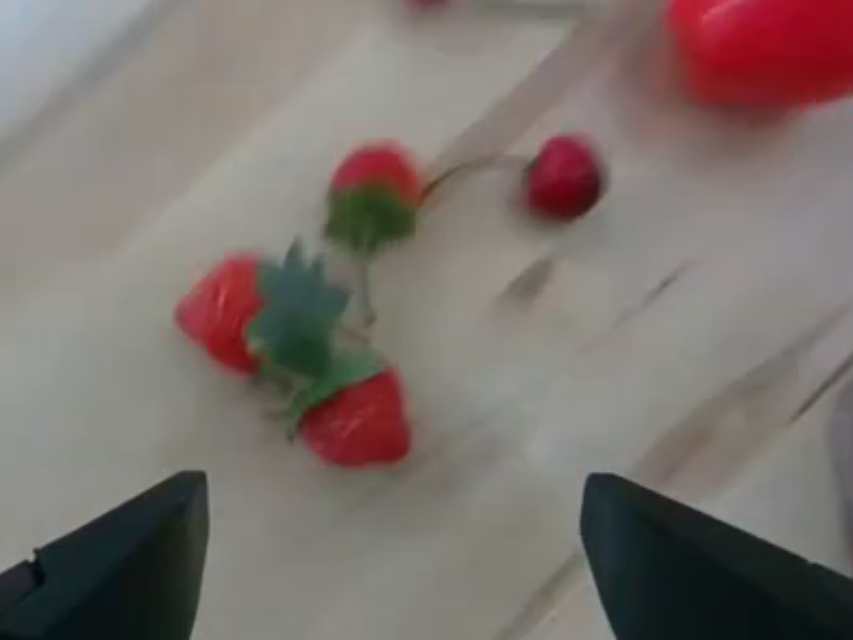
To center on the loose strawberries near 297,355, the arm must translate left.
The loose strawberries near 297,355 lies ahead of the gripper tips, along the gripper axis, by 0.083 m.
